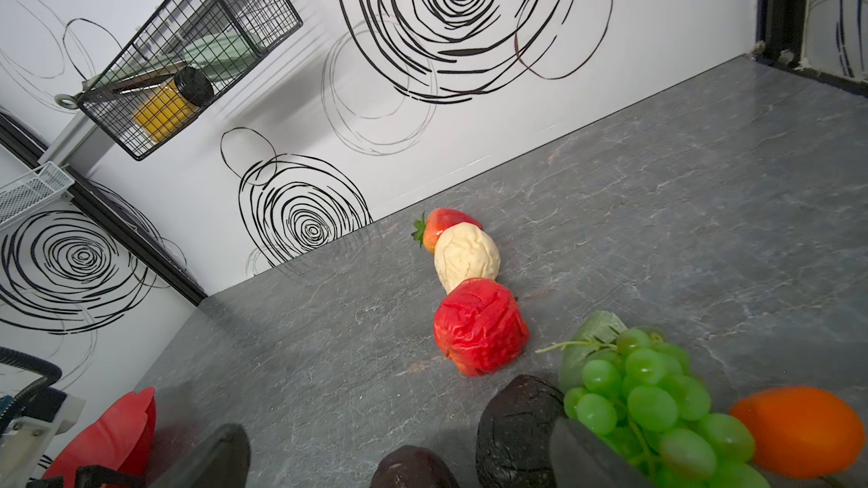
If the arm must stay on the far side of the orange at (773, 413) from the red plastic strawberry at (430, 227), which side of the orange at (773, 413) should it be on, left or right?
Right

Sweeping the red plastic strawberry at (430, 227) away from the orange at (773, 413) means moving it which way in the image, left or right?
Left

